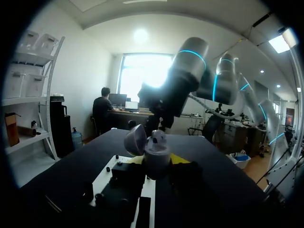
Which has the larger depth value, the point at (160, 194) or the point at (79, 88)? the point at (79, 88)
Which is more close to camera, the point at (194, 59) or the point at (173, 149)? the point at (194, 59)
farther from camera: the point at (176, 36) or the point at (173, 47)? the point at (173, 47)
Say the depth of the point at (133, 43). Use feet. ~6.6 ft
Could you tell me how far apart the point at (79, 88) and the point at (173, 47) really are (feet)? ~8.0 ft
Any idea how far the point at (194, 59) is from the point at (176, 36) (feet)? ~7.3 ft
